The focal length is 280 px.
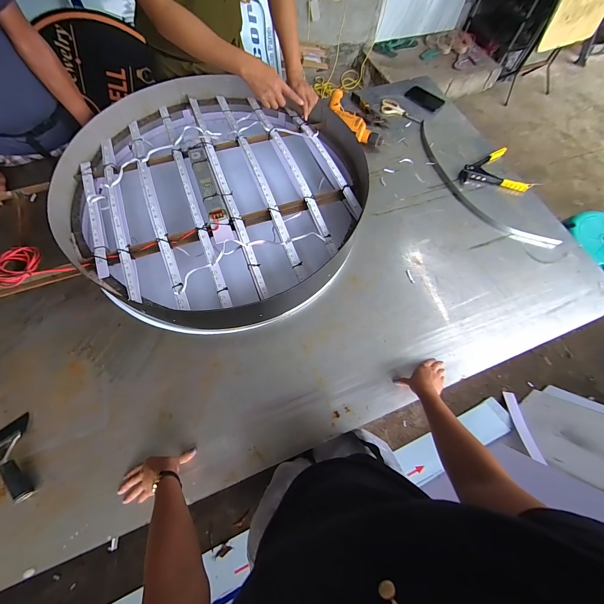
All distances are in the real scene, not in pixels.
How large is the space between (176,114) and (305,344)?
1013mm

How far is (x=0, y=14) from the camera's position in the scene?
0.712m

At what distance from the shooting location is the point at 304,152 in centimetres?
100.8

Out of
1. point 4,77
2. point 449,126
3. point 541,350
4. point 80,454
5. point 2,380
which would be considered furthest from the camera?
point 541,350

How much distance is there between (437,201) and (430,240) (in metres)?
0.200

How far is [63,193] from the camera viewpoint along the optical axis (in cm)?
80.3

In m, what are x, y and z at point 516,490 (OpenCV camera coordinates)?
(0.275, 0.243, 0.358)

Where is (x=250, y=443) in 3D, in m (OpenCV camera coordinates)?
(-0.124, 0.343, 0.677)

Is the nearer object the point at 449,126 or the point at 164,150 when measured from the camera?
the point at 164,150

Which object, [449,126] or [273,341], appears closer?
[273,341]

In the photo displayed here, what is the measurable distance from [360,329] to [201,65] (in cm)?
107.6

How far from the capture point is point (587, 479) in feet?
3.700

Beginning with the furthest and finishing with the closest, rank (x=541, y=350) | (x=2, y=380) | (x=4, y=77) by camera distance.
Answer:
(x=541, y=350) > (x=4, y=77) > (x=2, y=380)

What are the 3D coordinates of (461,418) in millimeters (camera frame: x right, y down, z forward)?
(871, 636, 1521)

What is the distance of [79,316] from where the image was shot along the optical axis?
78.1cm

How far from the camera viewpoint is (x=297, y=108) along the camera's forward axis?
3.168ft

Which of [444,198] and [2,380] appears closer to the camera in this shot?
[2,380]

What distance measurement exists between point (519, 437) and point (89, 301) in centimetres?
181.4

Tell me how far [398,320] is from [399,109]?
1011mm

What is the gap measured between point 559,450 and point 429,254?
112.3cm

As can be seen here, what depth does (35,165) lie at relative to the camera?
0.996 metres

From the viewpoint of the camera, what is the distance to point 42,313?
77.7 centimetres

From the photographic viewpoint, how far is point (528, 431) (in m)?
1.303
